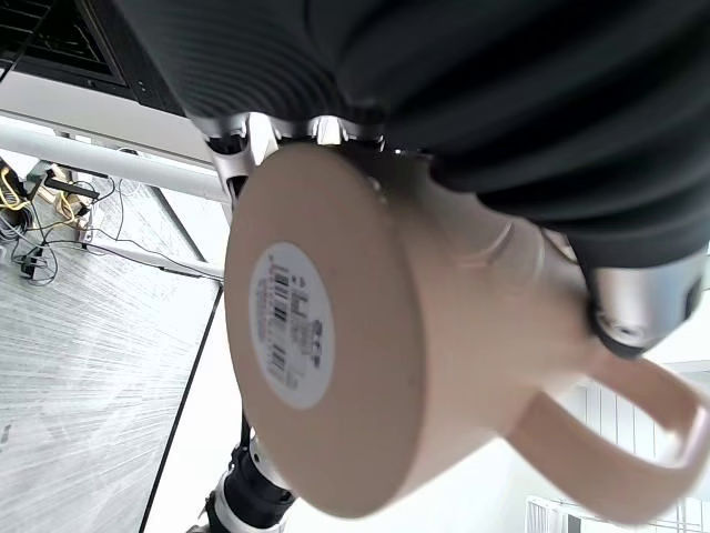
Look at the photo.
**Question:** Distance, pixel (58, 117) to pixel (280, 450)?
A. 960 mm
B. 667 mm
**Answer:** B

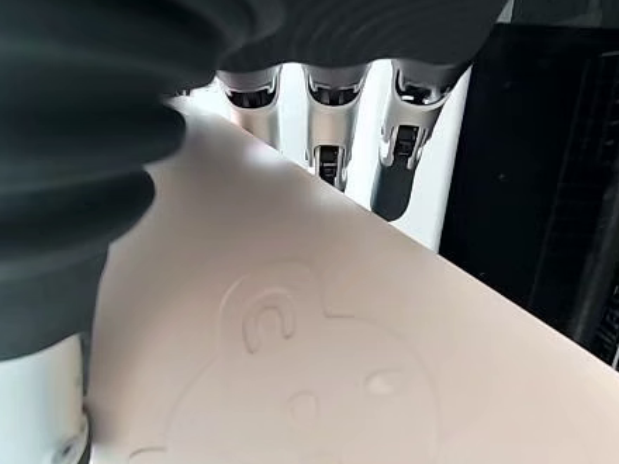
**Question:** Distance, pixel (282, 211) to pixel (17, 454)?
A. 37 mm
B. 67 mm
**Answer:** B

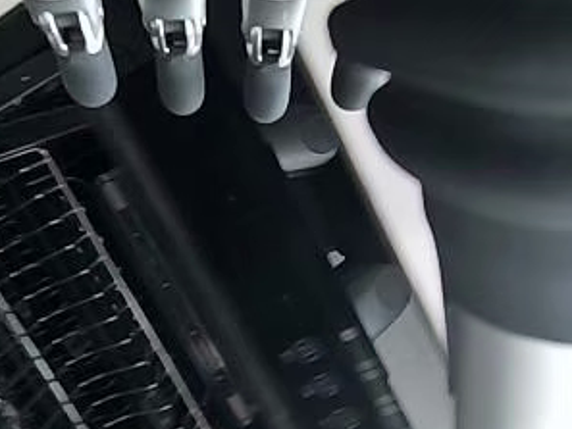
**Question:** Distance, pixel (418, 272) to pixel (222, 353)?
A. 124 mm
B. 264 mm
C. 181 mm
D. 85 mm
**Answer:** A

